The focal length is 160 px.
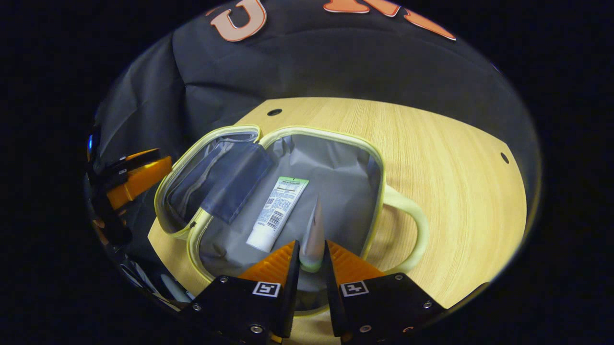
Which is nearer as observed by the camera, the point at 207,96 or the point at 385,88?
the point at 385,88

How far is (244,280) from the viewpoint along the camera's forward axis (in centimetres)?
6.3

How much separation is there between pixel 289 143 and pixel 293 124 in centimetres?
15.9

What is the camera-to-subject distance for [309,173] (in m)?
0.286

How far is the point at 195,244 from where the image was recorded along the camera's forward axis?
149 mm

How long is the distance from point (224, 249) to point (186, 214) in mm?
145

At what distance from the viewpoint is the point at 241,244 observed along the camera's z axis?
200mm

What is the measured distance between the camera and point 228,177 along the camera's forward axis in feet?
0.686

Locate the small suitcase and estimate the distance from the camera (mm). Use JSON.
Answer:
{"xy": [376, 160], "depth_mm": 204}

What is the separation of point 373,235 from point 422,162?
23.1 centimetres

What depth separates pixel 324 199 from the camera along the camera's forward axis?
247 mm

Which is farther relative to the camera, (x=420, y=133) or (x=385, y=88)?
(x=385, y=88)

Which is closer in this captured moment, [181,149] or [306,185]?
[306,185]

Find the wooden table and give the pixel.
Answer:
(445, 158)

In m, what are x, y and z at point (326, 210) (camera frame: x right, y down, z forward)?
(0.027, 0.059, 0.234)

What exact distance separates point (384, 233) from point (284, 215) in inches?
6.07

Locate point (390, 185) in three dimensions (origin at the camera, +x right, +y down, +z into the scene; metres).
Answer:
(0.143, 0.017, 0.244)

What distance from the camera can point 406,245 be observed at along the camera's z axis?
0.174 m

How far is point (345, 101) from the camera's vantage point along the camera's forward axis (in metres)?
0.457
